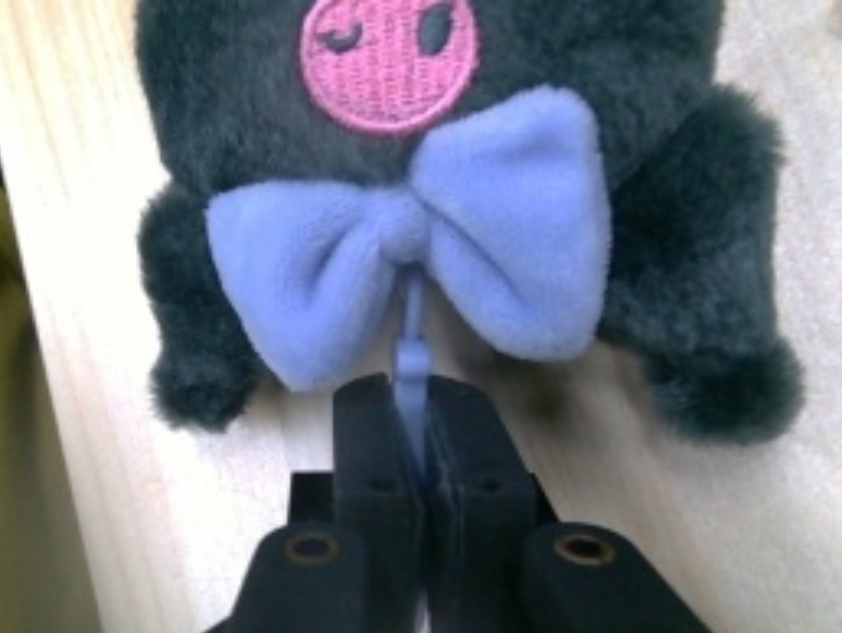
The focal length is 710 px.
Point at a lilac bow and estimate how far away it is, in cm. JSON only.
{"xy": [487, 177], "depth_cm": 8.7}
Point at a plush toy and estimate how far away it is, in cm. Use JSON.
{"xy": [546, 184], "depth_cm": 8.5}
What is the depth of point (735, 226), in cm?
8.9
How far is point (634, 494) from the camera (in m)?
0.106
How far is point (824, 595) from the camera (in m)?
0.096
